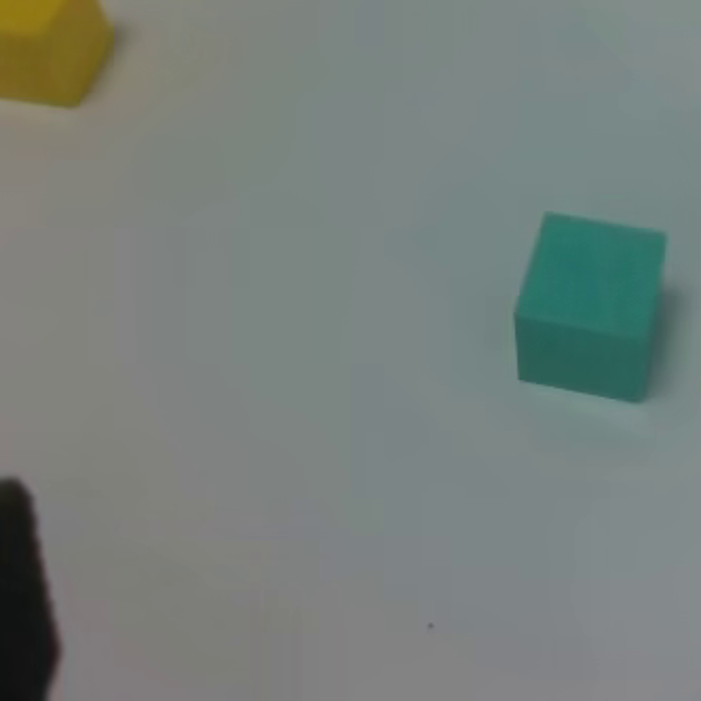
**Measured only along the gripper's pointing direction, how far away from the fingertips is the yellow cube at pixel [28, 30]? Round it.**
About 37 cm.

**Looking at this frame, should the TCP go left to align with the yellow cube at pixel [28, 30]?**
Yep

